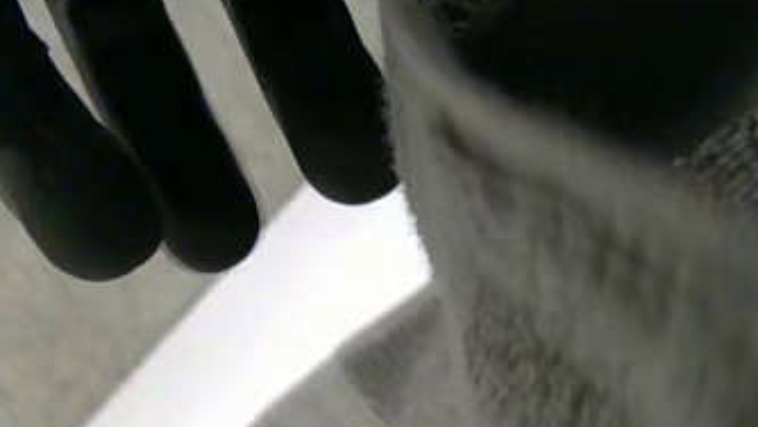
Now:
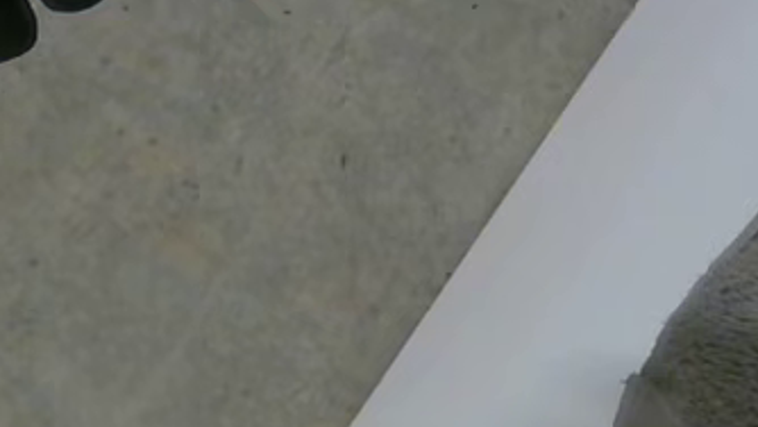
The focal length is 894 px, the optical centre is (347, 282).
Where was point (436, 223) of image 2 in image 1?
[133, 317]
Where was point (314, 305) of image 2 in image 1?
[9, 376]
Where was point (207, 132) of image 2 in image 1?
out of view
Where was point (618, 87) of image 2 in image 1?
[297, 230]
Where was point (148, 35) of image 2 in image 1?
out of view
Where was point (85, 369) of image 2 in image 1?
out of view
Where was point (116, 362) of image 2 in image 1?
out of view
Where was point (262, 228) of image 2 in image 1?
out of view
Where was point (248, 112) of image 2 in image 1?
out of view
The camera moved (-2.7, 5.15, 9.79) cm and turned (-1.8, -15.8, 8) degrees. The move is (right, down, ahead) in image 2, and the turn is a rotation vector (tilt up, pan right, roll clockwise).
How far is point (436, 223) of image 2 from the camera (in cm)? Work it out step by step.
Same point in image 1: (133, 317)
Lens distortion: small
With the camera's turn undone = (133, 317) rotated by (1.8, 15.8, -8) degrees = (388, 300)
Disparity in y = 300 − 223 = 77 px
Pixels from centre = 300 − 282 = 18 px
Depth = (focal length × move down − pixels from centre × move ahead) ÷ disparity = (894 × 5.15 − 18 × 9.79) ÷ 77 = (4604.1 − 176.22) ÷ 77 = 4427.88 ÷ 77 = 57.5 cm
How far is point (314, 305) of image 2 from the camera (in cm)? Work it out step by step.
Same point in image 1: (9, 376)
Lens distortion: small
With the camera's turn undone = (9, 376) rotated by (1.8, 15.8, -8) degrees = (283, 370)
Disparity in y = 370 − 305 = 65 px
Pixels from centre = 370 − 282 = 88 px
Depth = (focal length × move down − pixels from centre × move ahead) ÷ disparity = (894 × 5.15 − 88 × 9.79) ÷ 65 = (4604.1 − 861.52) ÷ 65 = 3742.58 ÷ 65 = 57.6 cm
